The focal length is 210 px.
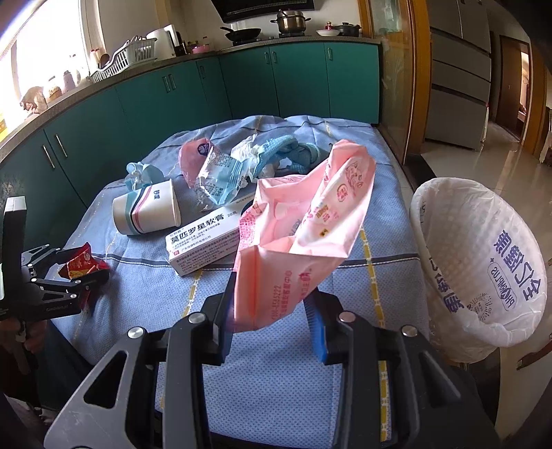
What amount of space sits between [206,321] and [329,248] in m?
0.057

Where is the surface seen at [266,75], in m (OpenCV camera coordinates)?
(-0.054, -1.183, 1.394)

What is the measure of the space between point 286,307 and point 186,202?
9.52 inches

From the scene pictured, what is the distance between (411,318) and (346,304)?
0.190 ft

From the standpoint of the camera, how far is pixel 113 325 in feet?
0.508

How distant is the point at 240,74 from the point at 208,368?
1854mm

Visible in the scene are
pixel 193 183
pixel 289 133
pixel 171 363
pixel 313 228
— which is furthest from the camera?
pixel 289 133

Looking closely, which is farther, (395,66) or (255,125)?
(395,66)

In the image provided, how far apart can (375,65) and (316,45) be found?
48.1 cm

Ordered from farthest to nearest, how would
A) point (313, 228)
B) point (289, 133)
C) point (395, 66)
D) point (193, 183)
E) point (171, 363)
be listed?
point (395, 66) > point (289, 133) > point (193, 183) > point (313, 228) > point (171, 363)

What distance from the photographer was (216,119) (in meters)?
1.436

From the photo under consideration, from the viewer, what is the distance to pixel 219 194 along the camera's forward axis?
219 mm

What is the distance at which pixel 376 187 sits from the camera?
24.4 cm

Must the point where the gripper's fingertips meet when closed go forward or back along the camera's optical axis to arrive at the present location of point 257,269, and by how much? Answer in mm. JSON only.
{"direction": "back", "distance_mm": 47}

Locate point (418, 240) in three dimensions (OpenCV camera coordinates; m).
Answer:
(0.157, 0.018, 0.190)

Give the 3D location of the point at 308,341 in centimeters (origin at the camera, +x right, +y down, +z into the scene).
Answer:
(2.6, 8.5, 13.6)

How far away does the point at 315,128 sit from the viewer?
38.4 cm

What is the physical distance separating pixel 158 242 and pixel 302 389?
0.218m

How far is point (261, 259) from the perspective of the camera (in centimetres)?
8.2

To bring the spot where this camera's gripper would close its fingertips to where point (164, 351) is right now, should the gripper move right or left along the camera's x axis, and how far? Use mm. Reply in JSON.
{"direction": "left", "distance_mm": 43}

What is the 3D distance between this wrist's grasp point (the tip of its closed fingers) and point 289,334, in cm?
4.8

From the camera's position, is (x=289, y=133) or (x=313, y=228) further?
(x=289, y=133)

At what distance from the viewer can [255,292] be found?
3.33 inches

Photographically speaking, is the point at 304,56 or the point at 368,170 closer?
the point at 368,170

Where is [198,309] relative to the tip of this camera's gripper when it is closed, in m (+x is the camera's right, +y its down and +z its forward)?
(-0.065, 0.037, 0.035)

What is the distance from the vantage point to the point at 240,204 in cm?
22.1

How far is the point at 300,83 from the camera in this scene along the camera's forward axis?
140.5 cm
